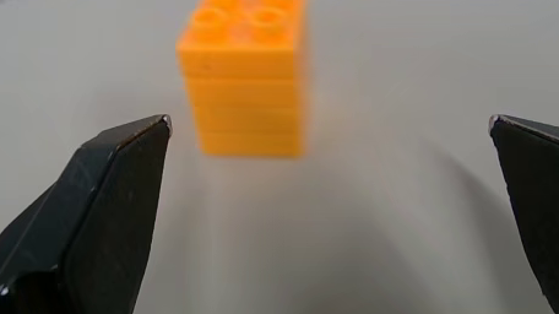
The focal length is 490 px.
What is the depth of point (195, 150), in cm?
14.3
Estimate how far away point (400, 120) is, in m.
0.145
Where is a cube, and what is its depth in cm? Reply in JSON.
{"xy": [242, 69], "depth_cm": 11.9}
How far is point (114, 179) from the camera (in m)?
0.073
